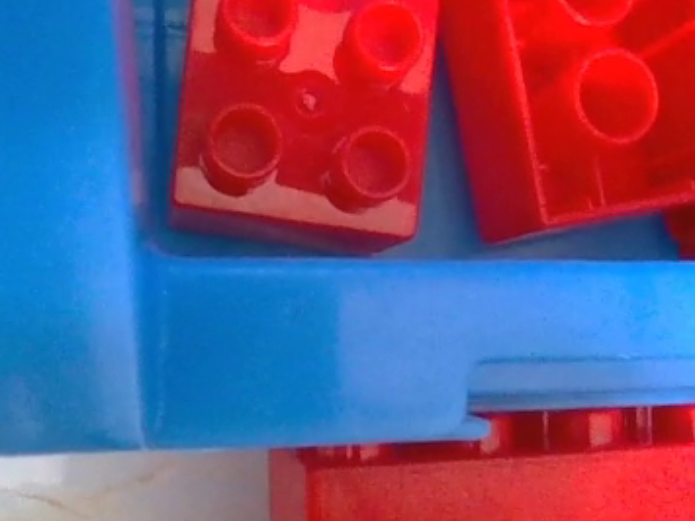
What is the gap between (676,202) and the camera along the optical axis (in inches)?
4.15

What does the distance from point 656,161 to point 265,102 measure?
56 mm

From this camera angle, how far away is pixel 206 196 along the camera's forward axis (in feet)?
0.31

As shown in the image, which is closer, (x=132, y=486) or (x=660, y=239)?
(x=132, y=486)

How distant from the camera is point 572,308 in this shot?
0.221 feet

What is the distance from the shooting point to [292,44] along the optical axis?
10.0 cm

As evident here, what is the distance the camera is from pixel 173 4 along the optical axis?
110 millimetres

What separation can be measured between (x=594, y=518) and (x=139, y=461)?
6.3 centimetres

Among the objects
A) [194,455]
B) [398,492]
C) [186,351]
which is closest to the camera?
[186,351]

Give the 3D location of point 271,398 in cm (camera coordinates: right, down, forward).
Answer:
(-0.6, 1.1, 6.0)

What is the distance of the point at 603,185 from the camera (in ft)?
0.35

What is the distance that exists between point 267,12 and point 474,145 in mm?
34

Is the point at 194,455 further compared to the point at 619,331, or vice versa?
the point at 194,455

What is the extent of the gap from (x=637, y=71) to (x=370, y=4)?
0.04 meters

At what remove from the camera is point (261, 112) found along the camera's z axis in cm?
9.4

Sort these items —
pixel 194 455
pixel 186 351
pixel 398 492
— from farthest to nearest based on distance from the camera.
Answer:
pixel 194 455 → pixel 398 492 → pixel 186 351

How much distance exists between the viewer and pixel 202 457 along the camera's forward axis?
0.11 metres

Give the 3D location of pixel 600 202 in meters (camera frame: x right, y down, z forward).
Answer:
(0.034, -0.008, 0.106)

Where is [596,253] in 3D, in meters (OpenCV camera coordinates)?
(0.041, -0.001, 0.127)

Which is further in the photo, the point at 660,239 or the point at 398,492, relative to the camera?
the point at 660,239

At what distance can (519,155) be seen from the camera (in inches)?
4.09

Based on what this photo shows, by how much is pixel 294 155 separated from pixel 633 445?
0.187 feet
